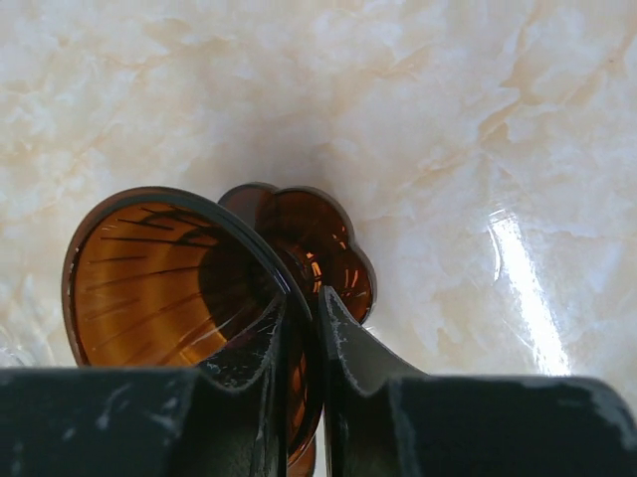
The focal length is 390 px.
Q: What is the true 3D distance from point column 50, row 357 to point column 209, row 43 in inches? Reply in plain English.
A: Best guess: 8.5 inches.
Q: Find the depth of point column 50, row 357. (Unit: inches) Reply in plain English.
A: The camera is 9.7 inches from point column 50, row 357.
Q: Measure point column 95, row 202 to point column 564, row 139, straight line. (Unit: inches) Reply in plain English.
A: Approximately 9.8 inches.
